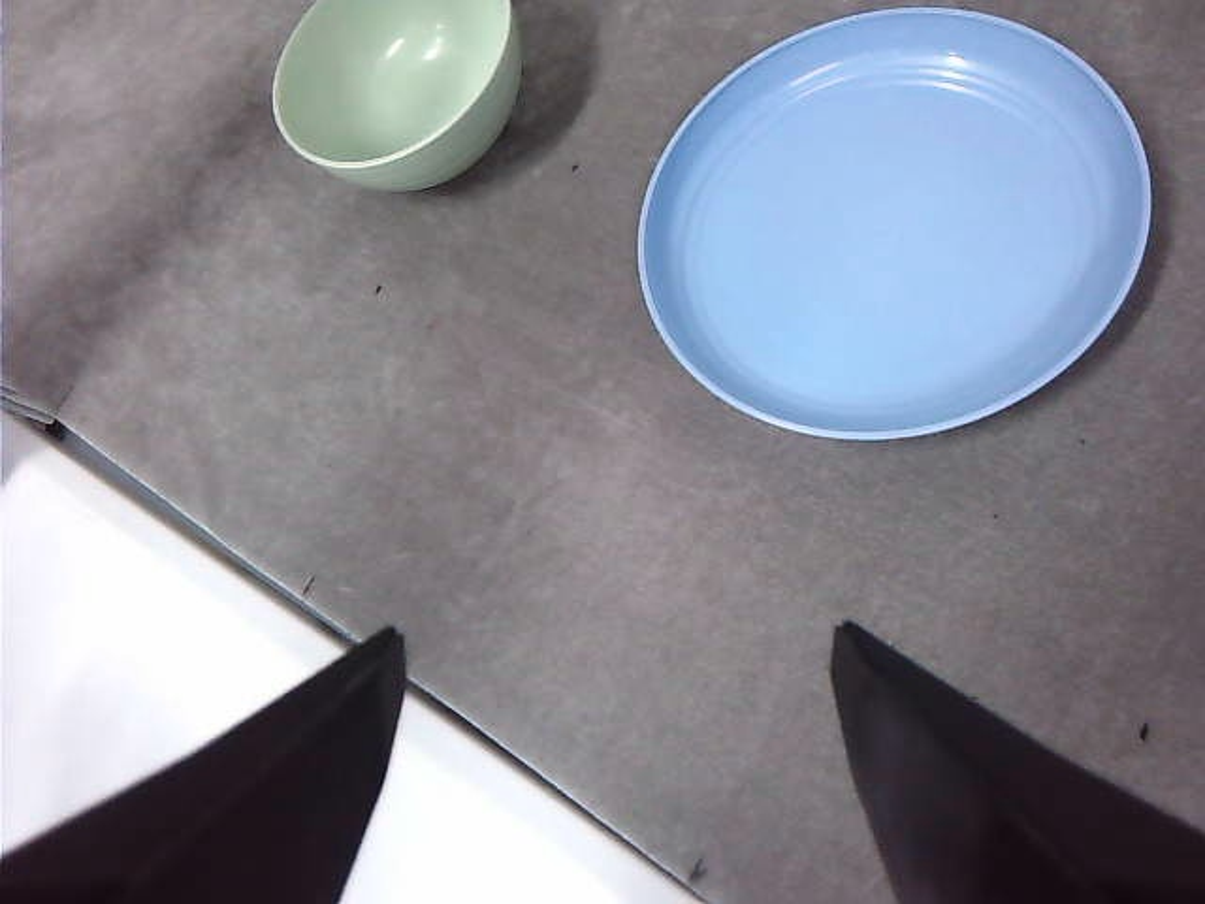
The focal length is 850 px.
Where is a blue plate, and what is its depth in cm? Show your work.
Location: (897, 215)
Opposite edges: (641, 224), (1147, 224)
Apparent size = 1147 - 641 = 506 px
Real size ≈ 19.9 cm
Distance from the camera = focal length · real size / apparent size = 850 · 19.9 / 506 = 33.4 cm
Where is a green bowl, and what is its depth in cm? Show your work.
Location: (396, 93)
Opposite edges: (273, 95), (514, 95)
Apparent size = 514 - 273 = 241 px
Real size ≈ 13.1 cm
Distance from the camera = focal length · real size / apparent size = 850 · 13.1 / 241 = 46.2 cm
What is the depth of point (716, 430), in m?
0.369
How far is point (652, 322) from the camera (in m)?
0.395
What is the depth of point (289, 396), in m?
0.449
